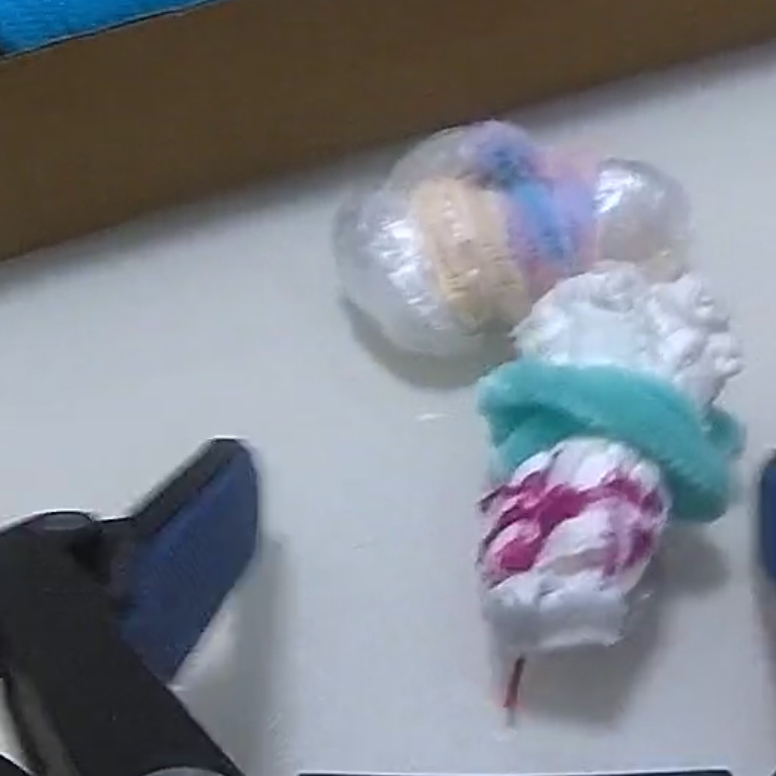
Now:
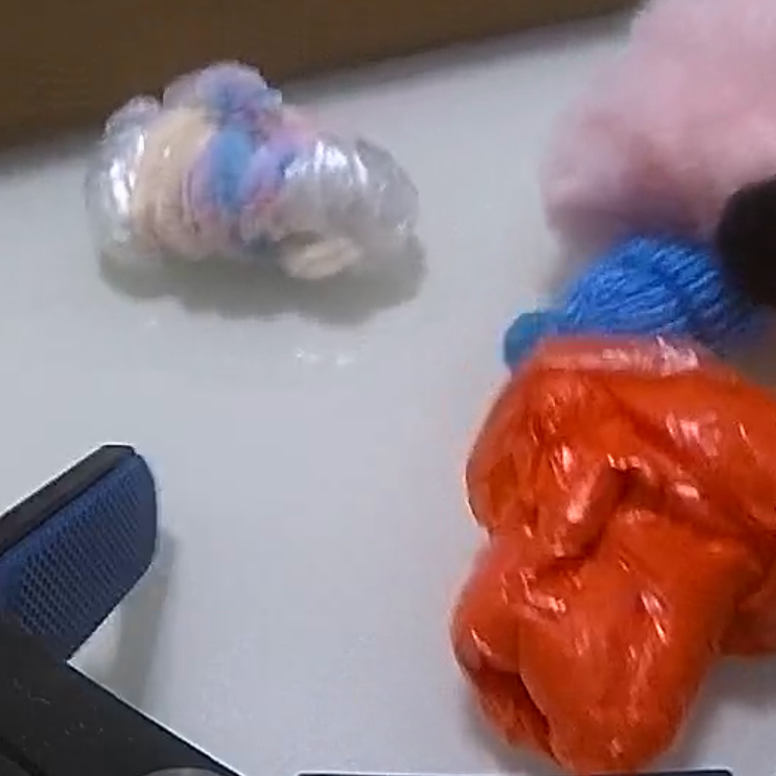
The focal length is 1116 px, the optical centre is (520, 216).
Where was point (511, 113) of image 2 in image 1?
[737, 135]
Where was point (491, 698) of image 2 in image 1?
out of view
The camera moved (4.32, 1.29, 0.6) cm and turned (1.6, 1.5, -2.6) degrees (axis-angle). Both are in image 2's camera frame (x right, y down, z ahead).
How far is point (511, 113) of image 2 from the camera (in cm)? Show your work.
Match in image 1: (737, 135)
Lens distortion: small
Without the rotation = (737, 135) rotated by (-1.6, -1.5, 2.6) degrees = (709, 176)
Parallax in x = 709 - 511 = 198 px
Pixels from centre = 709 - 520 = 189 px
Depth = (focal length * move right - pixels from centre * move ahead) / parallax = (1116 * 4.32 - 189 * 0.6) / 198 = (4821.12 - 113.4) / 198 = 4707.72 / 198 = 23.8 cm
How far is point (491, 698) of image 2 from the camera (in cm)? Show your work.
Match in image 1: out of view, so can't triangulate
Estimated depth ≈ 12.6 cm
